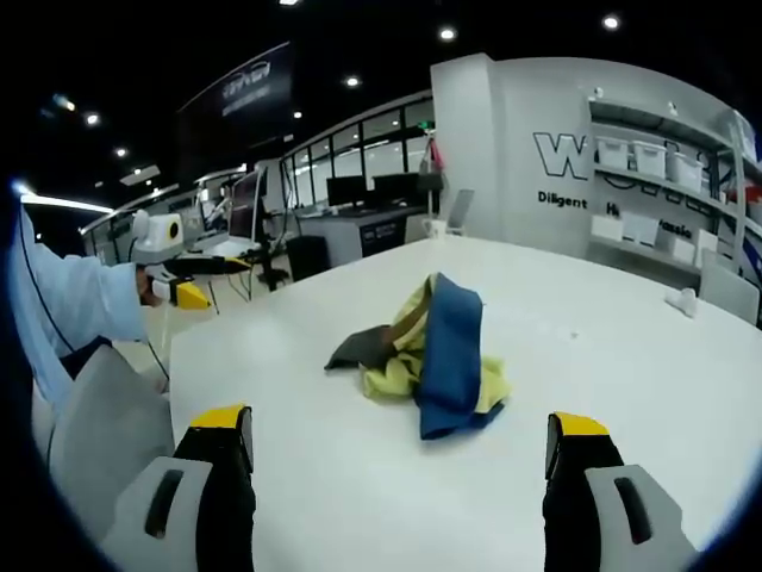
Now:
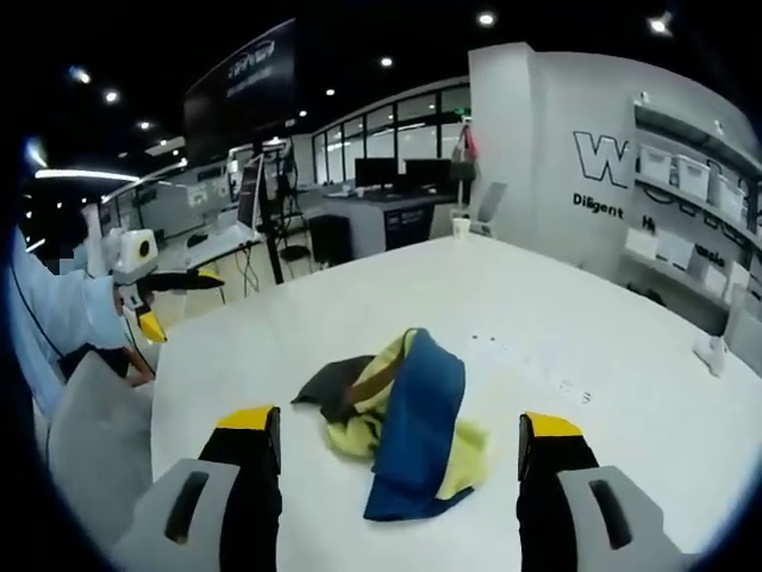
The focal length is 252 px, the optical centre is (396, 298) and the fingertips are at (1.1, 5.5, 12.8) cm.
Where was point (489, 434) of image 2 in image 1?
[503, 363]
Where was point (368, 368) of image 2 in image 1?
[399, 314]
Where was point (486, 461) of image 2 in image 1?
[506, 385]
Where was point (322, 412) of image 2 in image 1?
[359, 364]
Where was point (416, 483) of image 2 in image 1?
[458, 400]
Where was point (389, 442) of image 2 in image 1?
[431, 367]
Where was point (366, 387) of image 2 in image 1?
[401, 327]
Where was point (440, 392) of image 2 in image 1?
[467, 318]
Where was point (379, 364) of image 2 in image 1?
[408, 308]
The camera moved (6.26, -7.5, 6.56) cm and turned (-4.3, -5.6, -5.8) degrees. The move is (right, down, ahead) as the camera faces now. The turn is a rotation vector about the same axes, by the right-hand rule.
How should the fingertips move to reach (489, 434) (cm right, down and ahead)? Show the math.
Match in image 1: (503, 363)
Lens distortion: too large to triangulate
Depth ≈ 26.1 cm
Right of the camera ≈ 11.5 cm
Down from the camera ≈ 16.6 cm
Offset = (right, down, depth) - fingertips = (11.5, 16.6, 26.1) - (1.1, 5.5, 12.8) = (10.4, 11.1, 13.3) cm
If I closed now, would that point be between the fingertips? no
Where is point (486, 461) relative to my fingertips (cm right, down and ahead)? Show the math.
Match in image 1: (506, 385)
Lens distortion: too large to triangulate
Depth ≈ 22.7 cm
Right of the camera ≈ 10.1 cm
Down from the camera ≈ 18.4 cm
Offset = (right, down, depth) - fingertips = (10.1, 18.4, 22.7) - (1.1, 5.5, 12.8) = (9.0, 12.9, 9.9) cm
If I closed now, would that point be between the fingertips? no
